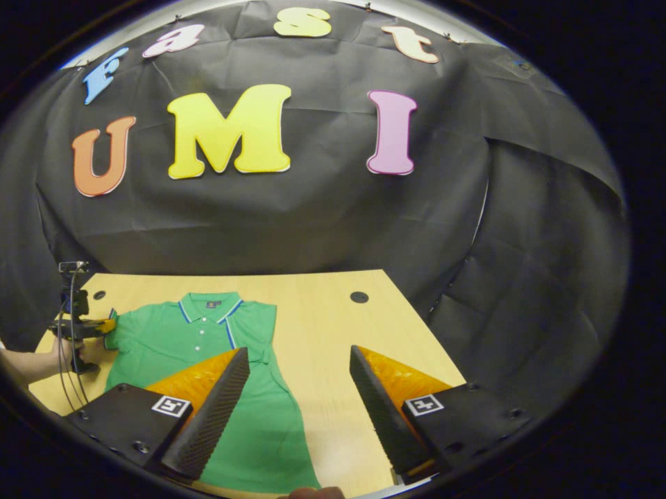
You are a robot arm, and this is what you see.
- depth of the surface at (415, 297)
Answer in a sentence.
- The surface at (415, 297) sits about 85.0 cm away.
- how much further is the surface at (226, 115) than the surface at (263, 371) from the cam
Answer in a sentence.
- I'd say 9.2 cm.
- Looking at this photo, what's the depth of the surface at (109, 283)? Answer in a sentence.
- I'd say 45.1 cm.
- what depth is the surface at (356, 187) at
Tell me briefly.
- 59.7 cm from the camera.
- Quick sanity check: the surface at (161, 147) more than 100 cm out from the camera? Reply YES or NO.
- NO
